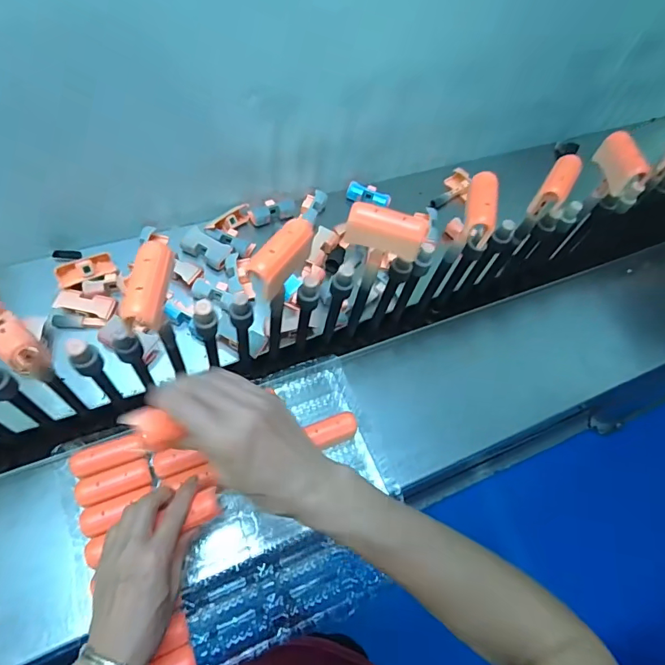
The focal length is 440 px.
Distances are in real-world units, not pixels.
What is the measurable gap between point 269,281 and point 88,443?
308 mm

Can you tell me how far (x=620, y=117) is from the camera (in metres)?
1.099

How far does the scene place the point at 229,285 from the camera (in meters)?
0.646

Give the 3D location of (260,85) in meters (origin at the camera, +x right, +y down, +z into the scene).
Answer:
(-0.104, -0.356, 0.631)

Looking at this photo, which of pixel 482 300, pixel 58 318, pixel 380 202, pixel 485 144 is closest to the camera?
pixel 58 318

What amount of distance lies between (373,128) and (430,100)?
0.361 ft

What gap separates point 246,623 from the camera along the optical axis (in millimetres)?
461

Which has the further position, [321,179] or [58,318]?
[321,179]

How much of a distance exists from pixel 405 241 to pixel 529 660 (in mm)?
342

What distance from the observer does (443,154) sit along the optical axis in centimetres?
83.1

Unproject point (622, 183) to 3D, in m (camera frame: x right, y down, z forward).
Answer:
(0.349, -0.180, 0.541)

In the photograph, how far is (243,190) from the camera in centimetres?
70.6

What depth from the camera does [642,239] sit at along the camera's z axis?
81.4 cm

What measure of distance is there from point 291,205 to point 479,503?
4.442ft

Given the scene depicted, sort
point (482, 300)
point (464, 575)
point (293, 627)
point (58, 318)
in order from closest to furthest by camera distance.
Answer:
1. point (464, 575)
2. point (293, 627)
3. point (58, 318)
4. point (482, 300)

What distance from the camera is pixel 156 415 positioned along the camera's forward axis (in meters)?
0.327

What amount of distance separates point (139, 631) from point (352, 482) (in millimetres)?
216

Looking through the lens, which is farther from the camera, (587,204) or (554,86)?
(554,86)

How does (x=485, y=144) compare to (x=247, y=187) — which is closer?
(x=247, y=187)

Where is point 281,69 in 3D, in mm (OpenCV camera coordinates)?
(-74, -376, 629)

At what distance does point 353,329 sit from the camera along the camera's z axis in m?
0.608

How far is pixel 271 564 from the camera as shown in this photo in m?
0.493

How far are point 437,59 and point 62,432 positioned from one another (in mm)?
748
